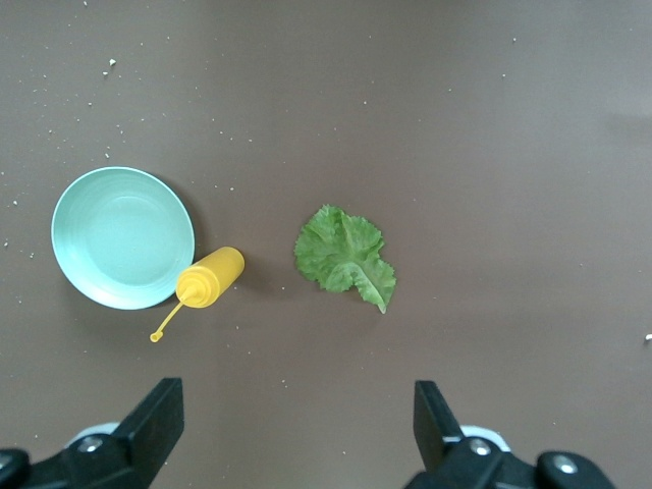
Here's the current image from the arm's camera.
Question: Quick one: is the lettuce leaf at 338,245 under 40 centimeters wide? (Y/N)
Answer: Y

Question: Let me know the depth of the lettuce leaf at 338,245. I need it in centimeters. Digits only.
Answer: 55.0

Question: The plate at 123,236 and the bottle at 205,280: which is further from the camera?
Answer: plate

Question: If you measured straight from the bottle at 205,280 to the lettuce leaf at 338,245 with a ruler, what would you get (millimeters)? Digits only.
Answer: 200

